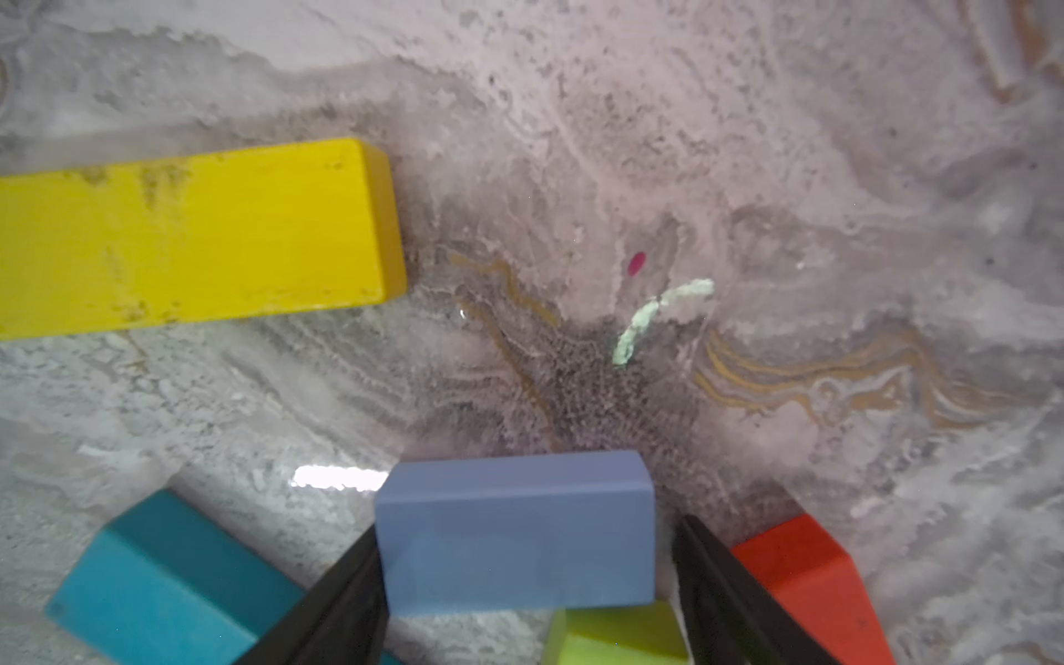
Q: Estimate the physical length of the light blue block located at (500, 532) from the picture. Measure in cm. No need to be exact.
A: 6 centimeters
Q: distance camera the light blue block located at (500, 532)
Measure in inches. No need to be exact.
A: 3 inches
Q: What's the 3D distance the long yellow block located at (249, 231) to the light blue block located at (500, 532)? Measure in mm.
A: 75 millimeters
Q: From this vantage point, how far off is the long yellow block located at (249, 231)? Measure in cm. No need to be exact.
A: 7 centimeters
